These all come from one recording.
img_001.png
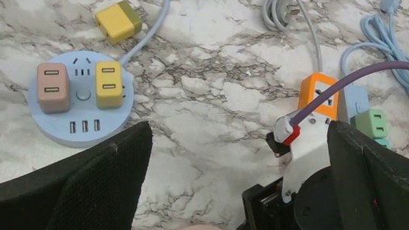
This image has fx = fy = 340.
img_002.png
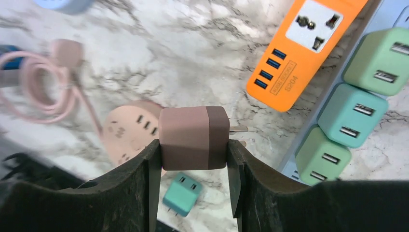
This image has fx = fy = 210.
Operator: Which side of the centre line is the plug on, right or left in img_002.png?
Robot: right
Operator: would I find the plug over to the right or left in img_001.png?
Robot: left
